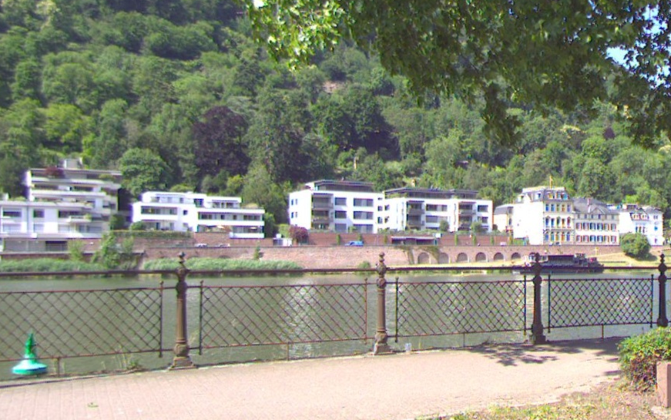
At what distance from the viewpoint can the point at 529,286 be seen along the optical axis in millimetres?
10969

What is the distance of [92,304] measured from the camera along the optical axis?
9.02 m

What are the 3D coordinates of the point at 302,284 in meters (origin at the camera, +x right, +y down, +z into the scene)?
(-0.39, 0.91, 9.82)

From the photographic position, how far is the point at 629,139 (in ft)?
56.8

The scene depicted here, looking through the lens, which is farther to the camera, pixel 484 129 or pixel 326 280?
pixel 484 129

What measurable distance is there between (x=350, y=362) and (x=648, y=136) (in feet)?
37.5

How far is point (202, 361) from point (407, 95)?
4081 millimetres

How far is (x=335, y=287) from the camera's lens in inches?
396

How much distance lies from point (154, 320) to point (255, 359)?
3.96ft

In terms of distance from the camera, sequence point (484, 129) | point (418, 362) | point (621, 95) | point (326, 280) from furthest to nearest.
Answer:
point (621, 95) > point (484, 129) > point (326, 280) > point (418, 362)

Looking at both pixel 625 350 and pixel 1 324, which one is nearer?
pixel 625 350

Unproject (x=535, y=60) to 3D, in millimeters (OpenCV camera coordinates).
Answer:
(2252, -1641, 8400)

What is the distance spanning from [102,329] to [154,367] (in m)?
0.69

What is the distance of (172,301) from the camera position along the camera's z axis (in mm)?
9285

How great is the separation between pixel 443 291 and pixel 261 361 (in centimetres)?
271

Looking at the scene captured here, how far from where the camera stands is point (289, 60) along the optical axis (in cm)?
854

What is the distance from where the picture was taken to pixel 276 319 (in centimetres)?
965

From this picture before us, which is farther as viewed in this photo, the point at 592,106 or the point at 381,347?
the point at 592,106

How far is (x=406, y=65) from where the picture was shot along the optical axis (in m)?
9.37

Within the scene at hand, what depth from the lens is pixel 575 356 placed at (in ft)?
29.6

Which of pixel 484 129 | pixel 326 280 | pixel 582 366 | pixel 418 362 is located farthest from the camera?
pixel 484 129

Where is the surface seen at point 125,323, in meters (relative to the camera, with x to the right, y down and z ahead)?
(-2.31, 1.24, 9.21)

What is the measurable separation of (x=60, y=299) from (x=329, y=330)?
10.2ft
